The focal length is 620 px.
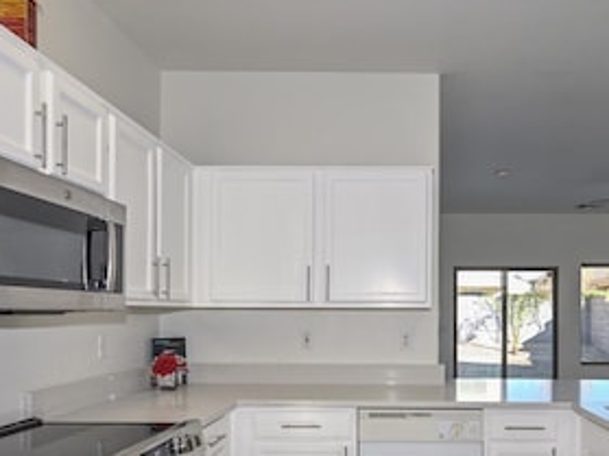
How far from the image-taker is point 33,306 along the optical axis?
1.69 m

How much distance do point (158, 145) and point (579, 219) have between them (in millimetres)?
6995

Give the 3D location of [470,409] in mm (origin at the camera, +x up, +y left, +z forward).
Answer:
(-883, -810, 2852)

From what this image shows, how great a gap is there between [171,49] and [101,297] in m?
1.84

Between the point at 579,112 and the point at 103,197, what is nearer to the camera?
the point at 103,197

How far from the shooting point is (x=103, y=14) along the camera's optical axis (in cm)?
319

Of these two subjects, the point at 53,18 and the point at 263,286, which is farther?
the point at 263,286

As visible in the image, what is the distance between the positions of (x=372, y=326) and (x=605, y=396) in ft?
4.43

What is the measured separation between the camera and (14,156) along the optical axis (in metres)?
1.83

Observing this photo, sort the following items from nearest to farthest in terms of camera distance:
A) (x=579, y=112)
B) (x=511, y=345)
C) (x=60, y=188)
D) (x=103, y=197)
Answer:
(x=60, y=188), (x=103, y=197), (x=579, y=112), (x=511, y=345)

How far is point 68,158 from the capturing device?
2175mm

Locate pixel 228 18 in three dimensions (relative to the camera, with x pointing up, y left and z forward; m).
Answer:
(0.96, 0.33, 3.16)

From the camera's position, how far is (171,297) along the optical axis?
305 cm

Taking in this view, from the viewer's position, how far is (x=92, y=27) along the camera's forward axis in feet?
10.2

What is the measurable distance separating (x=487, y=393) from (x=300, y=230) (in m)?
1.32

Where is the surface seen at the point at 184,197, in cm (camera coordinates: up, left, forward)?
(13, 59, 331)

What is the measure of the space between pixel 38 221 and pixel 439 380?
2418 millimetres

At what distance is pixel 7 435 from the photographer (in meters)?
2.16

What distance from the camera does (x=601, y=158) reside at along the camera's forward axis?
544cm

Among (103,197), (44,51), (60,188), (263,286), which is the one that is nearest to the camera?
(60,188)

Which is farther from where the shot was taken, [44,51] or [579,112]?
[579,112]

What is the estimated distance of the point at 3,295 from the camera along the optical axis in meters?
1.58

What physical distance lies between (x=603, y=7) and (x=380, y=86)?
130 centimetres
